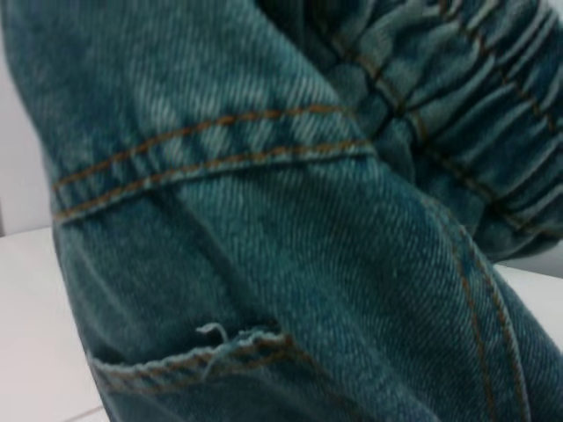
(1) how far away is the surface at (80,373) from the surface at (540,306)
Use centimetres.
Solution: The distance of the surface at (540,306) from the surface at (80,373) is about 40.8 centimeters.
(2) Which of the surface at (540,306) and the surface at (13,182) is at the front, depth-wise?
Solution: Between the surface at (540,306) and the surface at (13,182), the one closer to the camera is the surface at (540,306).
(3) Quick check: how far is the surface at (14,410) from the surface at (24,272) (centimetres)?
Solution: The real-world distance between the surface at (14,410) and the surface at (24,272) is approximately 33.4 centimeters.
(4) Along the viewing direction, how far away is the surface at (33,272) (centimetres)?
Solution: The distance from the camera to the surface at (33,272) comes out to 68.8 centimeters.
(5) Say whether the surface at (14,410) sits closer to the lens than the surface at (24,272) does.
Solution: yes
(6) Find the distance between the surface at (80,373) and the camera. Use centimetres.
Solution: The depth at the surface at (80,373) is 43.1 centimeters.
